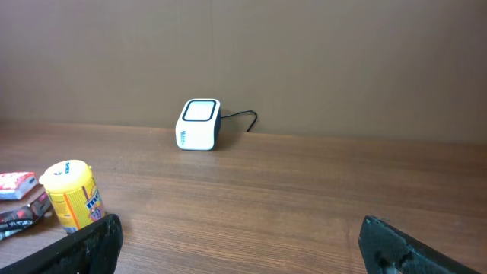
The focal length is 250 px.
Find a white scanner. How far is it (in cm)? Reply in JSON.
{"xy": [198, 122], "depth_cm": 55.7}
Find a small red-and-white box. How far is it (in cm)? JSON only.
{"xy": [17, 182], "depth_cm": 42.4}
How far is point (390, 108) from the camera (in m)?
0.579
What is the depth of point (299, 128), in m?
0.645
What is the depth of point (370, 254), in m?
0.087
